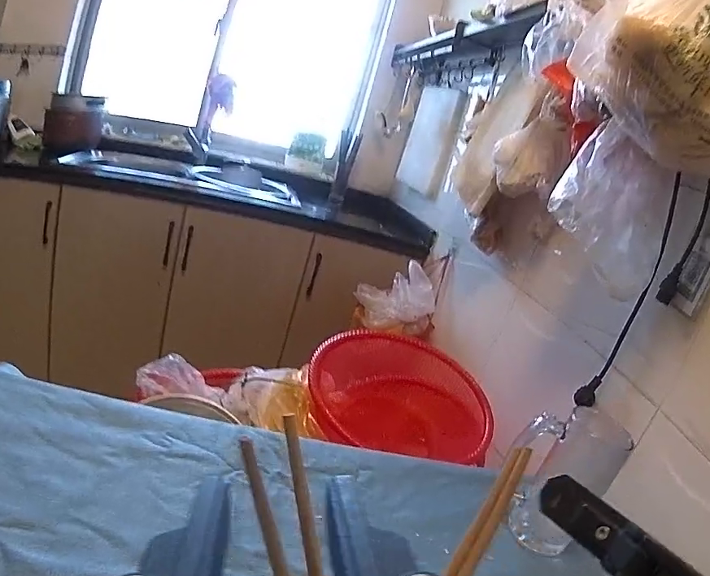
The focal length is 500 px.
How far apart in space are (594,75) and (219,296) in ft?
3.752

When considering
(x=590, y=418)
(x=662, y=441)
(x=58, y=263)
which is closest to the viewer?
(x=590, y=418)

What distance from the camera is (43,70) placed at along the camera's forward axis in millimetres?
1514

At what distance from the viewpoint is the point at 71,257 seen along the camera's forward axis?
4.179ft

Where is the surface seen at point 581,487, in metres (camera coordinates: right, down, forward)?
(0.094, 0.075, 0.175)

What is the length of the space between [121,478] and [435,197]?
130.9cm

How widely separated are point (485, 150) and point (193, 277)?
85.5cm

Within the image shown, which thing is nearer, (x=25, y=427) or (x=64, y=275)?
(x=25, y=427)

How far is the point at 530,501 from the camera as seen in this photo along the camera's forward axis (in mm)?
480

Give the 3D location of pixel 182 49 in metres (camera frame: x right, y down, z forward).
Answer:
(-0.627, -0.957, 1.722)

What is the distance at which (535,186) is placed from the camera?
2.953 feet

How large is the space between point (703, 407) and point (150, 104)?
196.0cm

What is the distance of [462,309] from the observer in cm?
120.4

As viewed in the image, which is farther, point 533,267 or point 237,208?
point 237,208

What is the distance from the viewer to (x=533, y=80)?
85.5cm

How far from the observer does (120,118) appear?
5.722ft

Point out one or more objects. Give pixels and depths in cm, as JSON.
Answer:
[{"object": "blue cloth", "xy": [23, 521], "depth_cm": 28.5}]

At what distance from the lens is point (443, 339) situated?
4.154 feet
